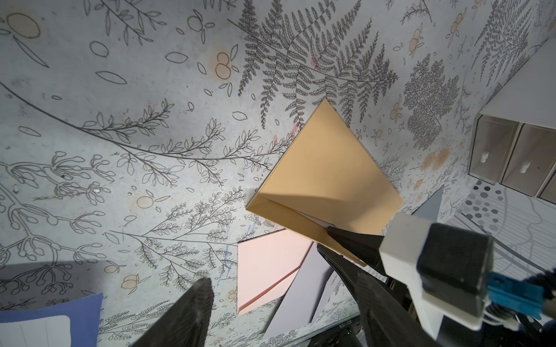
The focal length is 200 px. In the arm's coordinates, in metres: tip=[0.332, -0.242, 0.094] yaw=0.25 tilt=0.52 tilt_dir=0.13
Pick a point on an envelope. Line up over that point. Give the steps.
Envelope: at (271, 256)
Where the gripper would land: (231, 194)
Gap right in the image ≈ 0.033 m
Gap up in the image ≈ -0.087 m
Image right, in the arm's axes = (cos(yaw), sin(yaw)) = (cos(0.25), sin(0.25)) = (0.969, 0.247)
Image up, in the arm's axes = (-sin(yaw), cos(yaw)) = (-0.247, 0.969)
Move = gap right × image right + gap up × image up = 0.033 × (0.969, 0.247) + (-0.087) × (-0.247, 0.969) = (0.053, -0.076) m
Target = tip + move = (0.332, -0.242) + (0.053, -0.076) = (0.385, -0.318) m
Length of the move = √(0.053² + (-0.076)²) = 0.093 m
Already lined up (within 0.02 m)? 0.093 ≥ 0.02, so no
